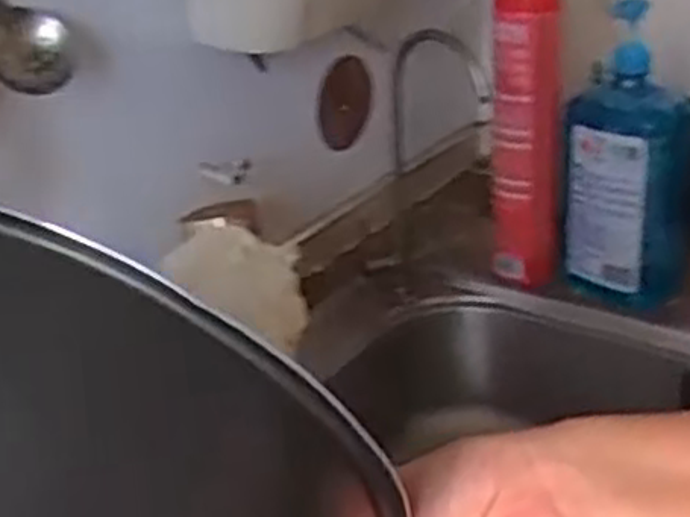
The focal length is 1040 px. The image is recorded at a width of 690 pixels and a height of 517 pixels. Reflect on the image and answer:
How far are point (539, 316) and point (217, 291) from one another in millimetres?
400

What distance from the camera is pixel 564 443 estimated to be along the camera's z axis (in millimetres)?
364

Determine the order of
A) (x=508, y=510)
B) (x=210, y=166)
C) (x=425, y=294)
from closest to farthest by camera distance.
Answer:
(x=508, y=510) < (x=210, y=166) < (x=425, y=294)

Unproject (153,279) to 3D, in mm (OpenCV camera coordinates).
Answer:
(-50, 6, 270)

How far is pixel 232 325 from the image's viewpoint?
10.86 inches

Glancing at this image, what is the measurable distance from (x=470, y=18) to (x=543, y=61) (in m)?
0.151

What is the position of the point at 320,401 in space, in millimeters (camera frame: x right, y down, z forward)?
(-7, 40, 290)

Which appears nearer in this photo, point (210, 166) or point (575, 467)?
point (575, 467)

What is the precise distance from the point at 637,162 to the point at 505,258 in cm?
17.0

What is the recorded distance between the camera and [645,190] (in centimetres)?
97.4

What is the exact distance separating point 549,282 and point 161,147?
43.4 cm

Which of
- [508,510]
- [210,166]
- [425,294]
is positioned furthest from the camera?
[425,294]

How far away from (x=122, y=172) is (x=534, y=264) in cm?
43.9

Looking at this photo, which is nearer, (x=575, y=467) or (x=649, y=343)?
(x=575, y=467)

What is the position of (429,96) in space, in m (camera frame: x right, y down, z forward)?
(0.103, -0.198, 1.263)

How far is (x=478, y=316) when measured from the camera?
1.042 metres

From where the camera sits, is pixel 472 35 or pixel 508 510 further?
pixel 472 35

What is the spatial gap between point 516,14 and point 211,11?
28.1 cm

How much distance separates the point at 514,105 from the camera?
98.5 centimetres

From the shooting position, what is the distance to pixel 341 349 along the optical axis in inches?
40.31

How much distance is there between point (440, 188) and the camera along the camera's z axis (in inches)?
51.85

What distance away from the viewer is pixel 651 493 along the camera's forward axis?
1.150 feet

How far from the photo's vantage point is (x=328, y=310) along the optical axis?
1.040 metres
